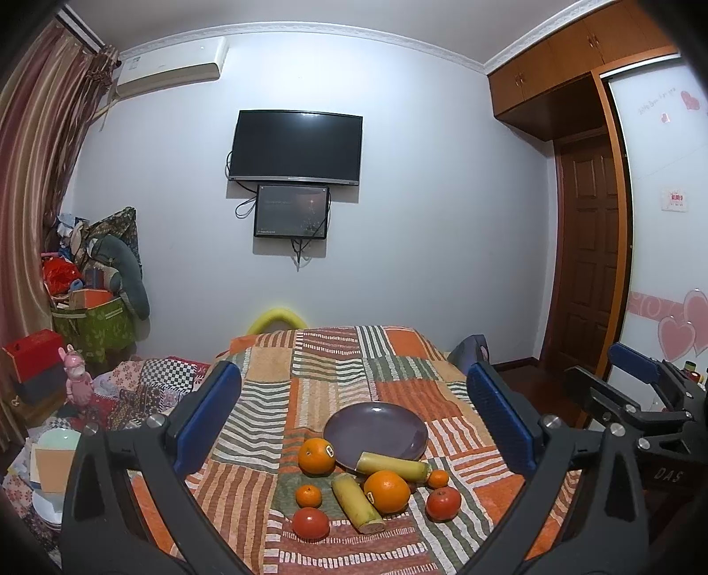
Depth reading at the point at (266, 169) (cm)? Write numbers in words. One hundred thirty-two centimetres.
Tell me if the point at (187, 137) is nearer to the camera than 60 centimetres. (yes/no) No.
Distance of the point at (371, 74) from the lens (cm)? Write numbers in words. One hundred forty centimetres.
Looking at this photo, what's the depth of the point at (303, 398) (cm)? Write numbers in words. Fifty-nine centimetres.
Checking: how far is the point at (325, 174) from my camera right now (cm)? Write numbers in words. One hundred forty centimetres.
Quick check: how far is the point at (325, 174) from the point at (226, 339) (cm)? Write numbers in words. One hundred twelve centimetres.
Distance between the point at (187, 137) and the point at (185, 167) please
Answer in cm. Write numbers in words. Twenty centimetres.
